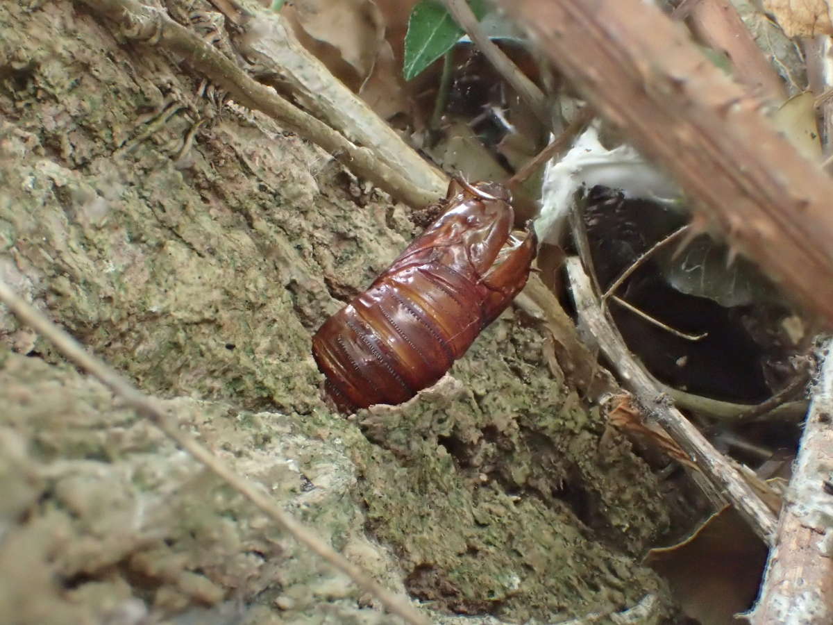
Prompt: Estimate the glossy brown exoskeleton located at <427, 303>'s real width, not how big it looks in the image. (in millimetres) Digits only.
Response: 11

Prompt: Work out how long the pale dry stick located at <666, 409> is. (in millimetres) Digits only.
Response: 35

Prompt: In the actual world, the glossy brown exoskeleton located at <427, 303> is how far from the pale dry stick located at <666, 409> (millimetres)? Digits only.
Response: 27

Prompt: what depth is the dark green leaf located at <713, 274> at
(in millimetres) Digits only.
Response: 126

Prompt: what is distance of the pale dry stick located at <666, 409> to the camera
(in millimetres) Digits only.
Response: 113

